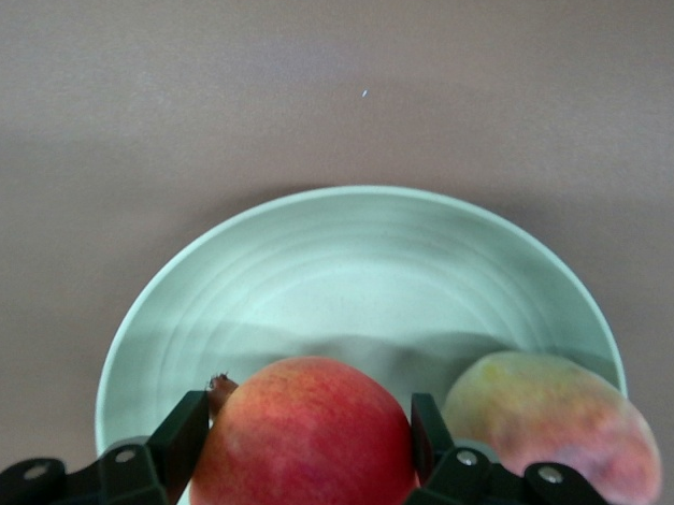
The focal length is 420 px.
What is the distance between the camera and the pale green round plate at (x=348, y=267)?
approximately 18 cm
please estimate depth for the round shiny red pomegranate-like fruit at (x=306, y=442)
approximately 12 cm
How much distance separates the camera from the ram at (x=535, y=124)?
ram not visible
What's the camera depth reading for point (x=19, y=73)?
approximately 17 cm
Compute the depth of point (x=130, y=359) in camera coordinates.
approximately 17 cm
